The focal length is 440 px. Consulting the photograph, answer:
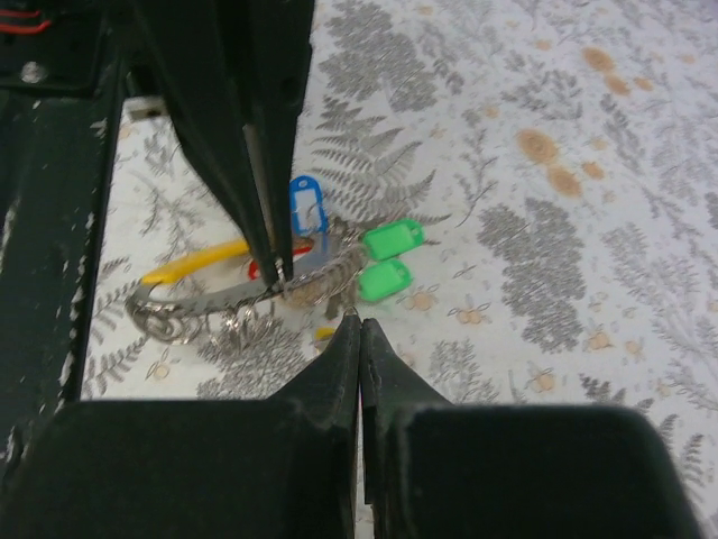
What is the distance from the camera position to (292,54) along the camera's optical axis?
0.141 metres

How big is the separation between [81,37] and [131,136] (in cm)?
9.6

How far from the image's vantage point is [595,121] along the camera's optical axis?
419 mm

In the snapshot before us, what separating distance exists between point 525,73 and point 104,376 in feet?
1.443

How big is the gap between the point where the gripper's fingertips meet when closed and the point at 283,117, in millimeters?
79

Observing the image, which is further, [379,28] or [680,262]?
[379,28]

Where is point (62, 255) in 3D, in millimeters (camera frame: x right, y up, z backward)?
(-175, 11, -252)

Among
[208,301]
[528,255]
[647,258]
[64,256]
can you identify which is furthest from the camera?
[647,258]

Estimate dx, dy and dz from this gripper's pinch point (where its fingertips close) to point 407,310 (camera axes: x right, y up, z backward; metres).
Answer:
(0.030, -0.005, -0.135)

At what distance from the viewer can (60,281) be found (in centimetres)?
24.5

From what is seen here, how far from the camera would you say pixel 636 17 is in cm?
53.7

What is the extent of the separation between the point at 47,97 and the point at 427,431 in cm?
37.2

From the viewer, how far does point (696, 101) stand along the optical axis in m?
0.476

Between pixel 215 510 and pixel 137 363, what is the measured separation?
0.236m

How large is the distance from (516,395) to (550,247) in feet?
0.405

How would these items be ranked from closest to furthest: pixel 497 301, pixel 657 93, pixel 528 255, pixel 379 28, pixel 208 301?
pixel 208 301 < pixel 497 301 < pixel 528 255 < pixel 379 28 < pixel 657 93

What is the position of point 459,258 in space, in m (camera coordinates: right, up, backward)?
(0.068, 0.011, -0.311)

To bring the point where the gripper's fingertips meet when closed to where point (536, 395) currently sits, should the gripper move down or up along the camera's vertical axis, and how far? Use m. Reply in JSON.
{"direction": "down", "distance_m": 0.058}

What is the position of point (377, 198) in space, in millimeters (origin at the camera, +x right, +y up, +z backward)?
(11, 56, -321)

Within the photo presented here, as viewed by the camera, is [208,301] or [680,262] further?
[680,262]

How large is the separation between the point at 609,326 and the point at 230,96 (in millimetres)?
293

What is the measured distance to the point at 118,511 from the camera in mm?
30

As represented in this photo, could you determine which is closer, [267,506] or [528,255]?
[267,506]

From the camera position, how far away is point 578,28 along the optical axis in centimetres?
49.4

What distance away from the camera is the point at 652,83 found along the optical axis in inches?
18.65

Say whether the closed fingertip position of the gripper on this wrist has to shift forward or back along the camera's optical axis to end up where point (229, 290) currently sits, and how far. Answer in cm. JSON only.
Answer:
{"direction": "forward", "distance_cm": 4.0}

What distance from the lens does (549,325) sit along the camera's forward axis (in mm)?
301
